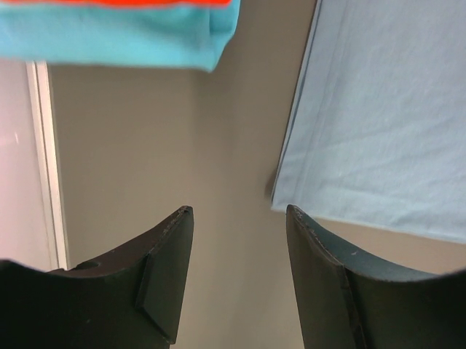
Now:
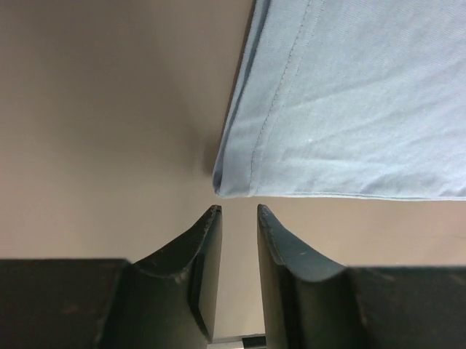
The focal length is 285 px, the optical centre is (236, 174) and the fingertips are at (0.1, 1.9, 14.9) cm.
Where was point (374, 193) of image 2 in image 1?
[404, 227]
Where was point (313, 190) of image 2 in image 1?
[346, 216]
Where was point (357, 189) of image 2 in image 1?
[387, 221]
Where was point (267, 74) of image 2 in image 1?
[304, 126]
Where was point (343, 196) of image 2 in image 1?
[374, 226]
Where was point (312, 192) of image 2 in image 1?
[346, 217]
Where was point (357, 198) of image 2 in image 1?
[389, 229]
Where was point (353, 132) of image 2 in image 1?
[374, 170]
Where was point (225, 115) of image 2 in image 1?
[279, 152]
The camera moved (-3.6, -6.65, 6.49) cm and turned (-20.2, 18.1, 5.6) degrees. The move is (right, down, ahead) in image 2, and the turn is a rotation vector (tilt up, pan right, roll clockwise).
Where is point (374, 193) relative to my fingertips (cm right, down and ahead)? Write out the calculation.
Match in image 1: (404, 227)
Lens distortion: small
Corrected for the turn = (404, 227) rotated by (20.2, -18.1, -5.6) degrees = (298, 114)
Shift in y = 114 − 193 = -79 px
Pixels from centre = 114 − 174 = -60 px
Depth = (focal length × move down − pixels from centre × move ahead) ÷ shift = (285 × (-6.65) − (-60) × 6.49) ÷ (-79) = (-1895.25 − (-389.4)) ÷ (-79) = -1505.85 ÷ (-79) = 19.1 cm
Right of the camera = (x − centre x) × depth ÷ focal length = (374 − 236) × 19.1 ÷ 285 = 9.2 cm
Down from the camera = (y − centre y) × depth ÷ focal length = (193 − 174) × 19.1 ÷ 285 = 1.3 cm
From the fingertips = (right, down, depth) − fingertips = (9.2, 1.3, 19.1) − (0.1, 1.9, 14.9) = (9.1, -0.6, 4.2) cm
Between the fingers? no
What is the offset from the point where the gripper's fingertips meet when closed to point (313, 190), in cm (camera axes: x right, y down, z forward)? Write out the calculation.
Match in image 1: (346, 216)
Lens distortion: small
Corrected for the turn = (346, 216) rotated by (20.2, -18.1, -5.6) degrees = (250, 108)
Shift in y = 108 − 190 = -82 px
Pixels from centre = 108 − 174 = -66 px
Depth = (focal length × move down − pixels from centre × move ahead) ÷ shift = (285 × (-6.65) − (-66) × 6.49) ÷ (-82) = (-1895.25 − (-428.34)) ÷ (-82) = -1466.91 ÷ (-82) = 17.9 cm
Right of the camera = (x − centre x) × depth ÷ focal length = (313 − 236) × 17.9 ÷ 285 = 4.8 cm
Down from the camera = (y − centre y) × depth ÷ focal length = (190 − 174) × 17.9 ÷ 285 = 1.0 cm
From the fingertips = (right, down, depth) − fingertips = (4.8, 1.0, 17.9) − (0.1, 1.9, 14.9) = (4.7, -0.9, 3.0) cm
Between the fingers? no
